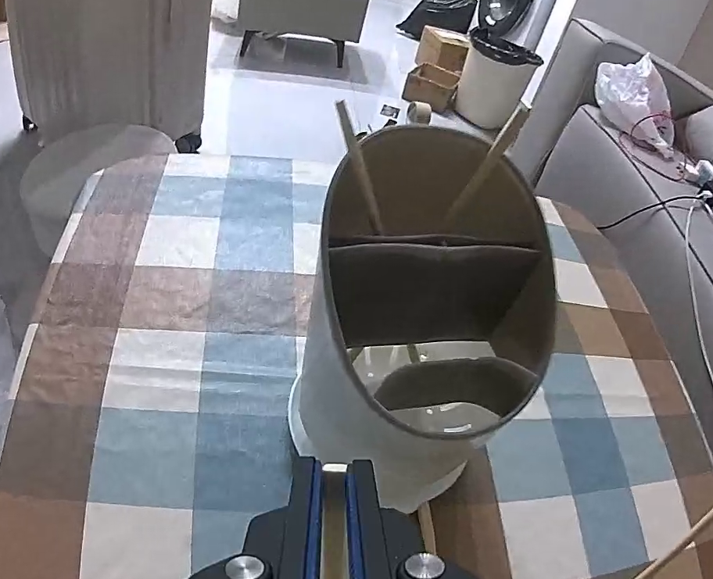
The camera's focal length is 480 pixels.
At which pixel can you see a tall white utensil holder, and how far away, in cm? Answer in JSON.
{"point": [434, 325], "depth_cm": 23.2}

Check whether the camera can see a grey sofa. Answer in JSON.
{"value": true}

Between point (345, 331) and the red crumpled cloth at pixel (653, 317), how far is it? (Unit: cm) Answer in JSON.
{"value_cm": null}

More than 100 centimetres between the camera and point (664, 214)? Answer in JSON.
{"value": false}

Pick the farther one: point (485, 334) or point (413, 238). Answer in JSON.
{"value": "point (485, 334)"}

